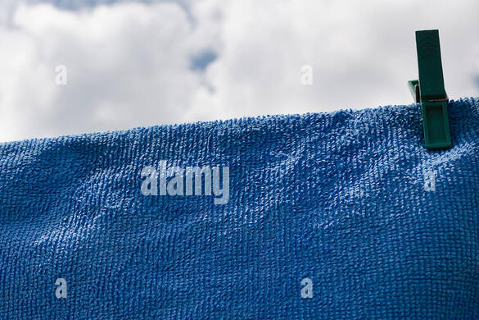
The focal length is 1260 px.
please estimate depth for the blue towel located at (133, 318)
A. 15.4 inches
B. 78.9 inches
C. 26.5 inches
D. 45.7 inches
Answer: C
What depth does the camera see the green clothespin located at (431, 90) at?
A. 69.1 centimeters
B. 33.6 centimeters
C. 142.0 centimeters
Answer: A
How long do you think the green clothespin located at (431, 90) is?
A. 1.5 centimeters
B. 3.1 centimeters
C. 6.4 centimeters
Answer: C
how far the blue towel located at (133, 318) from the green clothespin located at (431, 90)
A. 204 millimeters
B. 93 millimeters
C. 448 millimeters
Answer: A
